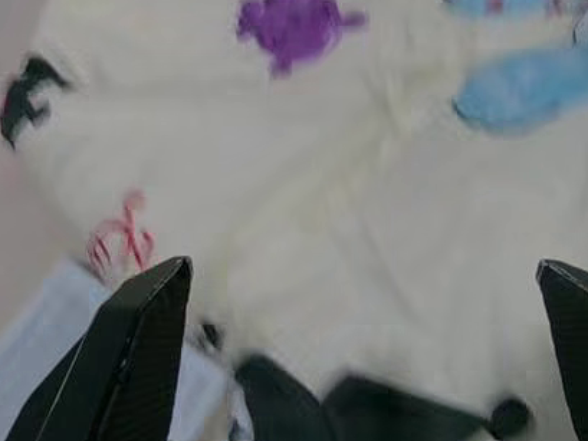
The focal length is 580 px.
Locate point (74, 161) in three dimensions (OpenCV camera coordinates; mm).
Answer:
(-149, -40, 400)

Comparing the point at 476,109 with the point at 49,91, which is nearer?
the point at 476,109

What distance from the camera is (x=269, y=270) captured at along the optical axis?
31.3 centimetres

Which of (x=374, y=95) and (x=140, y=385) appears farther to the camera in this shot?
(x=374, y=95)

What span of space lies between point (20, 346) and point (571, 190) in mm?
385

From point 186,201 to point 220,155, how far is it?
0.04 m

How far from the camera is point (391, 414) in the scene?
0.26 metres

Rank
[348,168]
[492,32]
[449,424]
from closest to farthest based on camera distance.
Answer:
[449,424] → [348,168] → [492,32]

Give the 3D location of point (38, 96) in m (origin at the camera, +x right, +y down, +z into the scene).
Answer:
(-0.193, -0.094, 0.443)

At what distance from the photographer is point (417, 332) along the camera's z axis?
0.863 feet

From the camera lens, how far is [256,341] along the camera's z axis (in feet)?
1.00

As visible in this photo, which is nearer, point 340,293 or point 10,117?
point 340,293

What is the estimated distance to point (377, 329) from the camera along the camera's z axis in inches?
10.73

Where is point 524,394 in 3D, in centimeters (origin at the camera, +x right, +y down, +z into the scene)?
(9.3, 7.0, 23.3)

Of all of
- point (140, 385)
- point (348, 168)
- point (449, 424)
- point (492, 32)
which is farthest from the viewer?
point (492, 32)

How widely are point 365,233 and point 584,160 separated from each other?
10.8cm

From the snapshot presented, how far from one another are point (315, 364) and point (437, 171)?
11.4cm

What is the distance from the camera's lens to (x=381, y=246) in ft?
0.94

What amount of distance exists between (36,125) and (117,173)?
0.09 meters

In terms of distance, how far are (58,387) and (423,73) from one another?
0.35 metres

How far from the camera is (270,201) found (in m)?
0.33

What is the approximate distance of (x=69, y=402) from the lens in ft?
0.24

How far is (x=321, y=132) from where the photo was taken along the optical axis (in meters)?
0.35
